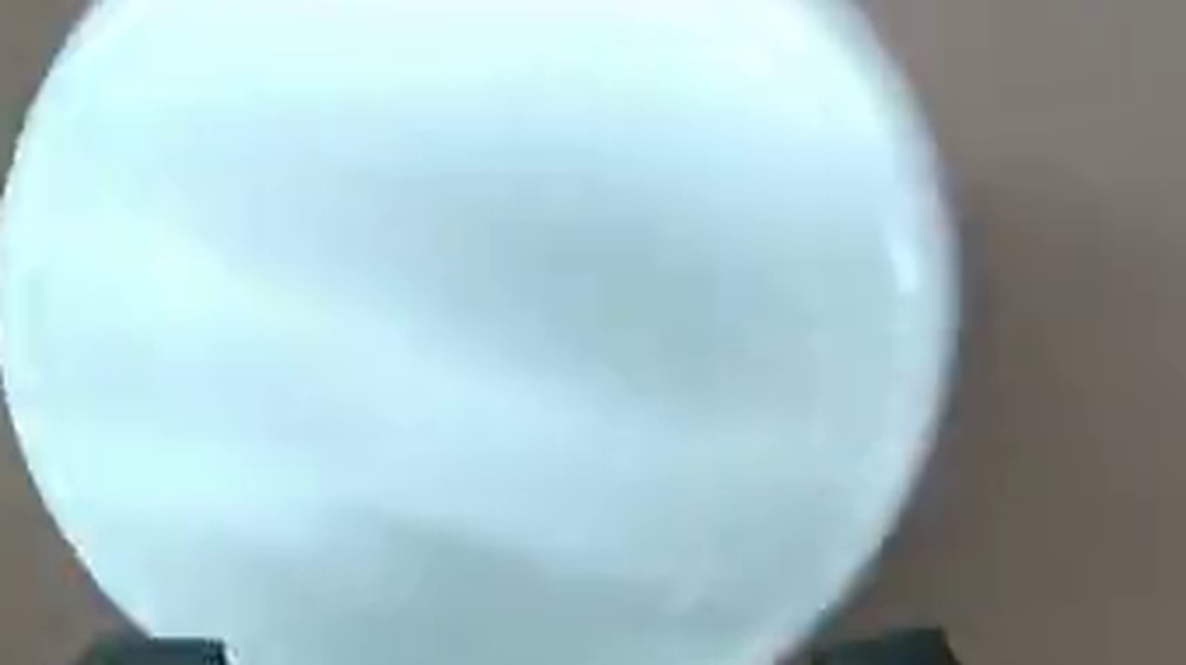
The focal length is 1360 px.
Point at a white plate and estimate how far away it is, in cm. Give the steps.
Pixel: (481, 271)
Edge pixels: (91, 5), (858, 569)
Size in pixels = √((858 - 91)² + (569 - 5)²) = 952 px
Actual size ≈ 16.7 cm
Depth = focal length · actual size / size in pixels = 1360 · 16.7 / 952 = 23.9 cm
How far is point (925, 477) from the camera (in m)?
0.265
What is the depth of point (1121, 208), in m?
0.253
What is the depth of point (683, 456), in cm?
23.9
